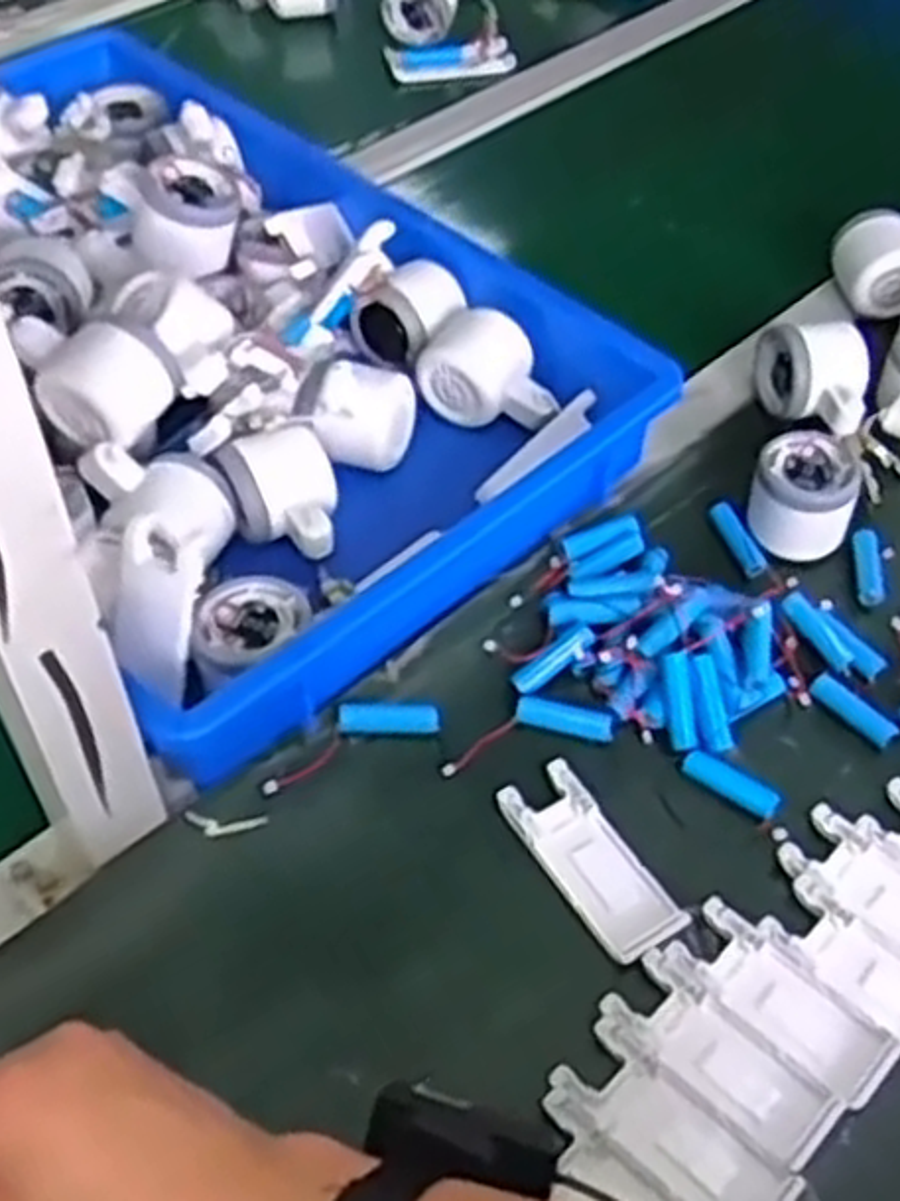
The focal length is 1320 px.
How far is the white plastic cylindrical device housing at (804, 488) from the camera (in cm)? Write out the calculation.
Edges: (803, 429), (803, 564)
Real size ≈ 7.7 cm
Apparent size = 564 - 429 = 135 px
Depth = focal length × real size / apparent size = 1320 × 7.7 / 135 = 75.3 cm
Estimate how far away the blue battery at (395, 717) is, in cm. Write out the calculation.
Edges: (336, 718), (441, 720)
Real size ≈ 5.2 cm
Apparent size = √((441 - 336)² + (720 - 718)²) = 105 px
Depth = focal length × real size / apparent size = 1320 × 5.2 / 105 = 65.4 cm
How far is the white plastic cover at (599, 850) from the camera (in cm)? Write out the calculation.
Edges: (511, 784), (645, 953)
Real size ≈ 10.1 cm
Apparent size = √((645 - 511)² + (953 - 784)²) = 216 px
Depth = focal length × real size / apparent size = 1320 × 10.1 / 216 = 61.7 cm
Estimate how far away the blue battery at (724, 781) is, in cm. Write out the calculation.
Edges: (683, 757), (779, 811)
Real size ≈ 5.4 cm
Apparent size = √((779 - 683)² + (811 - 757)²) = 110 px
Depth = focal length × real size / apparent size = 1320 × 5.4 / 110 = 64.8 cm
